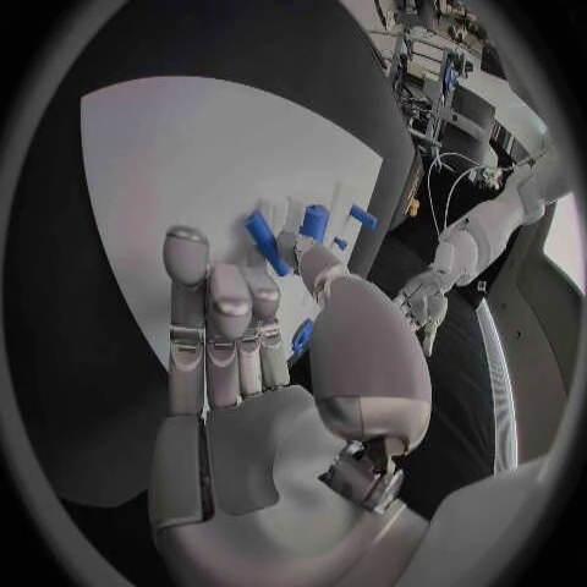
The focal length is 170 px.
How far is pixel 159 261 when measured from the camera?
0.289 ft

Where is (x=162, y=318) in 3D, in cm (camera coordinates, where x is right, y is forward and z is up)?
(-9.9, 10.7, -1.6)

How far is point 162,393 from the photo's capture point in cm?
14.3

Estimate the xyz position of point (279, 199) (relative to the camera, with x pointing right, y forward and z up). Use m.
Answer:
(-0.008, 0.137, 0.066)

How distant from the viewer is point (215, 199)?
98 mm

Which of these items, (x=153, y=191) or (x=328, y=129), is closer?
(x=153, y=191)

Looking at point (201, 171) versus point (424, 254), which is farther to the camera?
point (424, 254)

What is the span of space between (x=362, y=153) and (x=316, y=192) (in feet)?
0.36

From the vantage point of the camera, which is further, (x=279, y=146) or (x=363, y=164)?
(x=363, y=164)

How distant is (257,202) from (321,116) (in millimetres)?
90

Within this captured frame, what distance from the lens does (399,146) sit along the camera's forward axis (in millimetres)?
286

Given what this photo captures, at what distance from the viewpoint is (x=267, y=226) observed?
126 mm

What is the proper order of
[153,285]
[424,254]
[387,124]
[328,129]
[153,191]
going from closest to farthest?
[153,191] < [153,285] < [328,129] < [387,124] < [424,254]

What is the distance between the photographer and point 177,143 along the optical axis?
0.06 meters

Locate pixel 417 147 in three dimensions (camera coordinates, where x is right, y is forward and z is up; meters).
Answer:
(1.034, 0.883, 0.938)

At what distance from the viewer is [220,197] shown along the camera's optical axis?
0.10m

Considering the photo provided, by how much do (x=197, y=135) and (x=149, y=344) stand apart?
0.434 feet

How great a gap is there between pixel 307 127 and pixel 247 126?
2.31 inches

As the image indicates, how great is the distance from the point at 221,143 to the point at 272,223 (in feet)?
0.23

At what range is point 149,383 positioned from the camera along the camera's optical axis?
12.4 cm

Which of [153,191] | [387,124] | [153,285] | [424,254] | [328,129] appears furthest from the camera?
[424,254]

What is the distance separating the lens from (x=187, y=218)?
9.0 centimetres

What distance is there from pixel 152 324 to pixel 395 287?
1.79 meters
